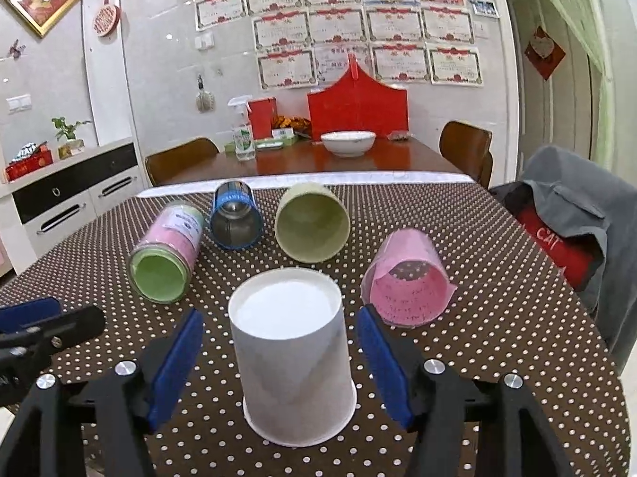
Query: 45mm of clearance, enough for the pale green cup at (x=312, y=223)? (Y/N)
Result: N.
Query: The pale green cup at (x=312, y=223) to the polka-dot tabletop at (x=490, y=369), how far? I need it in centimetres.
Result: roughly 24.8cm
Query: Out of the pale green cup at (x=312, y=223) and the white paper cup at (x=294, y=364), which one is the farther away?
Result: The pale green cup is more distant.
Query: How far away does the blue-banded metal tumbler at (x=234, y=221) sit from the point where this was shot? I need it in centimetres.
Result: That's 36.2cm.
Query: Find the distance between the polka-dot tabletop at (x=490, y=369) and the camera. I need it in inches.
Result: Its depth is about 5.9in.
